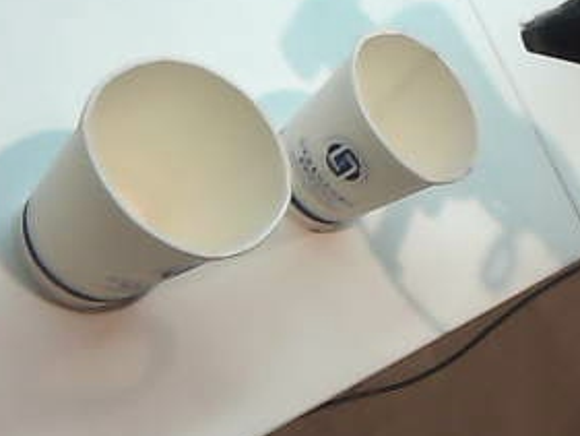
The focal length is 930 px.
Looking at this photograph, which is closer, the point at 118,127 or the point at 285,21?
the point at 118,127

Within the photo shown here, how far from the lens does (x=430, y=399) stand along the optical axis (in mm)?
1506

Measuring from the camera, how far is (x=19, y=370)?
355 millimetres

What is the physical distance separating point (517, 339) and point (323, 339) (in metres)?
1.325

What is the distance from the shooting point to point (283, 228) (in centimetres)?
44.4

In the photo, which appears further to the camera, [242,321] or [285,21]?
[285,21]

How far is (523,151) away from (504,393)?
3.658 ft

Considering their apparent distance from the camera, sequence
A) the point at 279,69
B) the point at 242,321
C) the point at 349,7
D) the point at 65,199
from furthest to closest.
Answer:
the point at 349,7, the point at 279,69, the point at 242,321, the point at 65,199

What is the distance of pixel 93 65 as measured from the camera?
16.55 inches

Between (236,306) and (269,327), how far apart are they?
0.69 inches

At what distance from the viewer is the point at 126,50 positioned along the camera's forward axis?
1.419 feet

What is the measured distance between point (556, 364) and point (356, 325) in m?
1.377

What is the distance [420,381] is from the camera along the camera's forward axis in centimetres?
151.1

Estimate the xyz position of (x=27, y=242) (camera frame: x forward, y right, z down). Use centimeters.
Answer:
(36.3, -9.3, 0.8)

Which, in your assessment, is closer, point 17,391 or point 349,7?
point 17,391

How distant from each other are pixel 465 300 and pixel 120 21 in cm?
22.3

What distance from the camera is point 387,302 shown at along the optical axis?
18.26 inches

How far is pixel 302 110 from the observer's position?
1.418ft

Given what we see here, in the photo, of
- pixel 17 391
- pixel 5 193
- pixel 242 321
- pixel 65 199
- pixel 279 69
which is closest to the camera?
pixel 65 199

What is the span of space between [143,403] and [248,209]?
0.089 metres

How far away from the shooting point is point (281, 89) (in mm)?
478

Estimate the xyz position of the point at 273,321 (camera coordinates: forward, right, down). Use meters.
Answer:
(0.422, -0.007, 0.045)

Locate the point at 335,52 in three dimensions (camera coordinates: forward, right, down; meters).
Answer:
(0.512, 0.024, -0.090)
